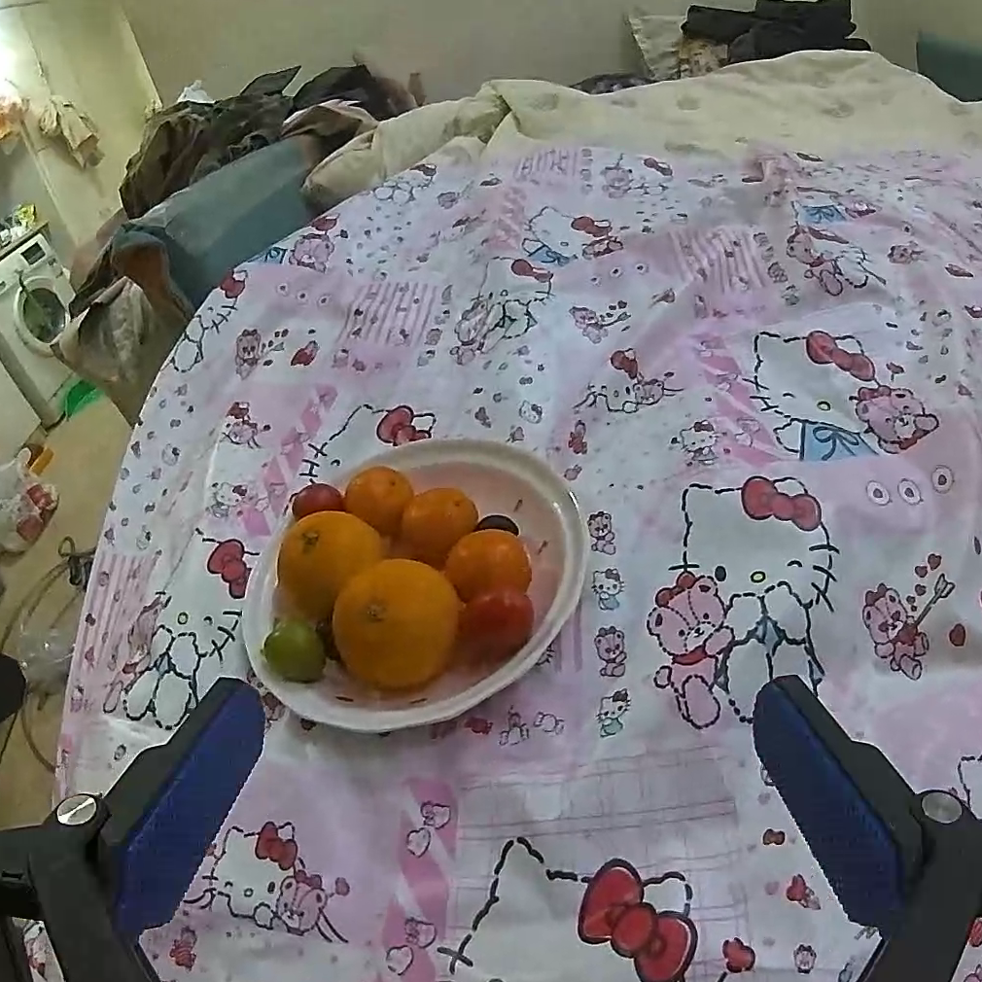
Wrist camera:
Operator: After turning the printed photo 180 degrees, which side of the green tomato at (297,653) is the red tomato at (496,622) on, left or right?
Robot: left
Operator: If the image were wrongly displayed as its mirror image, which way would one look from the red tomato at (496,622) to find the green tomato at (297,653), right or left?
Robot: right
